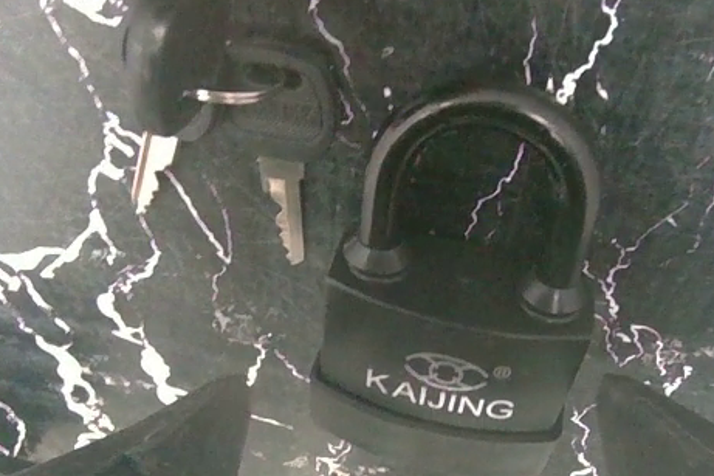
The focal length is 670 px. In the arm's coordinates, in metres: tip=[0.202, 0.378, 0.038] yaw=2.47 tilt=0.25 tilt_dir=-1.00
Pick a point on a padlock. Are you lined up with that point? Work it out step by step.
Padlock: pixel (460, 323)
Spot straight below the gripper: (396, 382)
Error right in the image: about 0.014 m
Error up in the image: about 0.027 m
Image right, in the arm's axes = (cos(yaw), sin(yaw)) = (cos(2.47), sin(2.47)) = (-0.783, 0.622)
Image up, in the arm's axes = (-sin(yaw), cos(yaw)) = (-0.622, -0.783)
Move = error right * image right + error up * image up = 0.014 * (-0.783, 0.622) + 0.027 * (-0.622, -0.783) = (-0.028, -0.012) m
New position = tip + move = (0.202, 0.378) + (-0.028, -0.012) = (0.174, 0.366) m
Length of the move = sqrt((-0.028)^2 + (-0.012)^2) = 0.030 m
Lined up (within 0.02 m)? 0.030 >= 0.02, so no
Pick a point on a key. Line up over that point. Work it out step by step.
Key: pixel (282, 124)
Spot straight below the gripper: (396, 382)
Error right in the image: about -0.022 m
Error up in the image: about 0.054 m
Image right, in the arm's axes = (cos(yaw), sin(yaw)) = (cos(2.47), sin(2.47)) = (-0.783, 0.622)
Image up, in the arm's axes = (-sin(yaw), cos(yaw)) = (-0.622, -0.783)
Move = error right * image right + error up * image up = -0.022 * (-0.783, 0.622) + 0.054 * (-0.622, -0.783) = (-0.016, -0.056) m
New position = tip + move = (0.202, 0.378) + (-0.016, -0.056) = (0.186, 0.322) m
Length of the move = sqrt((-0.016)^2 + (-0.056)^2) = 0.058 m
Lined up to begin with (within 0.02 m)? 0.058 >= 0.02, so no
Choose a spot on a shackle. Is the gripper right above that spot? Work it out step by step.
Shackle: pixel (519, 110)
Spot straight below the gripper: (396, 382)
Error right in the image: about 0.021 m
Error up in the image: about 0.065 m
Image right, in the arm's axes = (cos(yaw), sin(yaw)) = (cos(2.47), sin(2.47)) = (-0.783, 0.622)
Image up, in the arm's axes = (-sin(yaw), cos(yaw)) = (-0.622, -0.783)
Move = error right * image right + error up * image up = 0.021 * (-0.783, 0.622) + 0.065 * (-0.622, -0.783) = (-0.057, -0.038) m
New position = tip + move = (0.202, 0.378) + (-0.057, -0.038) = (0.145, 0.340) m
Length of the move = sqrt((-0.057)^2 + (-0.038)^2) = 0.069 m
Lined up (within 0.02 m)? 0.069 >= 0.02, so no
